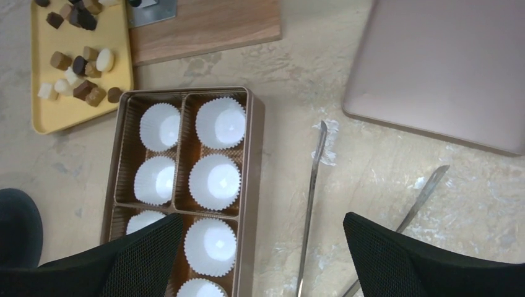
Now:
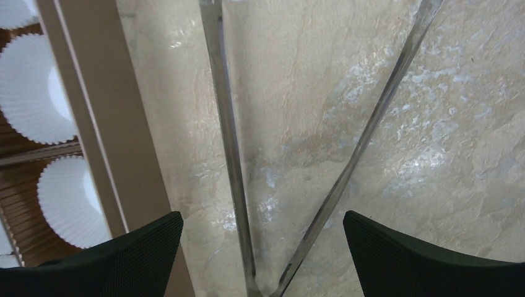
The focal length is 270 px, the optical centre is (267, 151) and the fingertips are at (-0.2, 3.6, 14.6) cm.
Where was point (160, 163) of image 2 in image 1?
[257, 235]
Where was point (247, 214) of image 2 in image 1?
[301, 281]
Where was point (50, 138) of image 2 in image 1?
[207, 206]
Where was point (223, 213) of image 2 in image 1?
[286, 277]
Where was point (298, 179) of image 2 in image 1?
[337, 268]
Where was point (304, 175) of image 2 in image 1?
[342, 266]
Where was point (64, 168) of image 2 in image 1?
[204, 223]
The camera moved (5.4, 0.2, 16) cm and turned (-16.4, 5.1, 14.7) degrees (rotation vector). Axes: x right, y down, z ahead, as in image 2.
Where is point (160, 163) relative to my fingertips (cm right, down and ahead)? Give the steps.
Same point in image 1: (257, 235)
Lens distortion: small
Without the rotation = (257, 235) rotated by (16.4, -5.1, -14.7) degrees = (245, 159)
Disparity in x = 245 − 160 = 85 px
Pixels from centre = 245 − 267 = -22 px
Depth = (focal length × move right − pixels from centre × move ahead) ÷ disparity = (270 × 5.4 − (-22) × 16) ÷ 85 = (1458 − (-352)) ÷ 85 = 1810 ÷ 85 = 21.3 cm
Right of the camera = (x − centre x) × depth ÷ focal length = (160 − 267) × 21.3 ÷ 270 = -8.4 cm
Down from the camera = (y − centre y) × depth ÷ focal length = (163 − 151) × 21.3 ÷ 270 = 0.9 cm
Offset = (right, down, depth) − fingertips = (-8.4, 0.9, 21.3) − (-0.2, 3.6, 14.6) = (-8.2, -2.7, 6.7) cm
Between the fingers? no
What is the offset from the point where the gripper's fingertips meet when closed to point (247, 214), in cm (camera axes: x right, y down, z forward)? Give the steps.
Same point in image 1: (301, 281)
Lens distortion: small
Without the rotation = (301, 281) rotated by (16.4, -5.1, -14.7) degrees = (295, 187)
Disparity in x = 295 − 247 = 48 px
Pixels from centre = 295 − 267 = 28 px
Depth = (focal length × move right − pixels from centre × move ahead) ÷ disparity = (270 × 5.4 − 28 × 16) ÷ 48 = (1458 − 448) ÷ 48 = 1010 ÷ 48 = 21.0 cm
Right of the camera = (x − centre x) × depth ÷ focal length = (247 − 267) × 21.0 ÷ 270 = -1.6 cm
Down from the camera = (y − centre y) × depth ÷ focal length = (214 − 151) × 21.0 ÷ 270 = 4.9 cm
Offset = (right, down, depth) − fingertips = (-1.6, 4.9, 21.0) − (-0.2, 3.6, 14.6) = (-1.4, 1.3, 6.4) cm
Between the fingers? no
